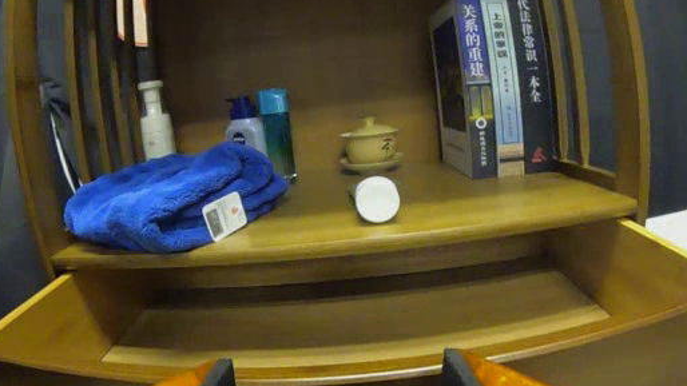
Operator: Could you estimate how far the countertop at [511, 207] is from the camera (centimetres)?
Robot: The countertop at [511, 207] sits about 39.9 cm away.
Operator: Taking 10 cm as the threshold, is the point at [672, 297] beyond it from the camera?
Robot: Yes
Operator: How far is the white bottle at [155, 118] from where the picture was taken (centimetres)?
Robot: About 57.2 cm from the camera.
